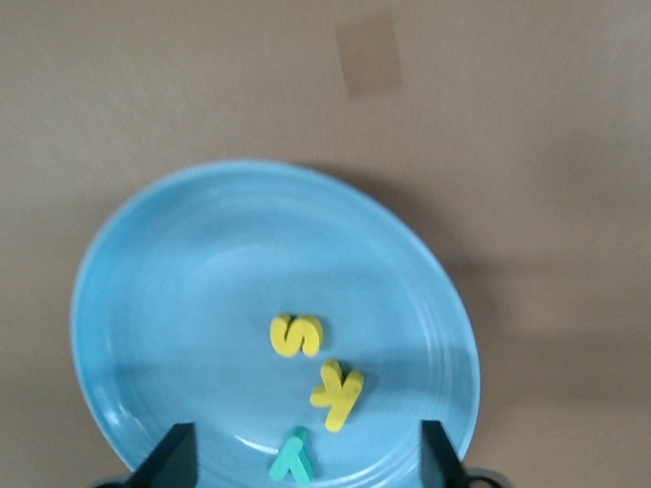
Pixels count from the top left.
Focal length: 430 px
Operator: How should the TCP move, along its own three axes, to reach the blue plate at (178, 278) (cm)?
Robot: The TCP reaches the blue plate at (178, 278) after a tool-frame translation of 6.9 cm left, 5.4 cm up and 5.5 cm forward.
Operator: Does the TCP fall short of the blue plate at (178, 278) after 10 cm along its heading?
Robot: No.
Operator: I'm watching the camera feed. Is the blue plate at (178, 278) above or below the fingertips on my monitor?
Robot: The blue plate at (178, 278) appears above the fingertips in the photo.
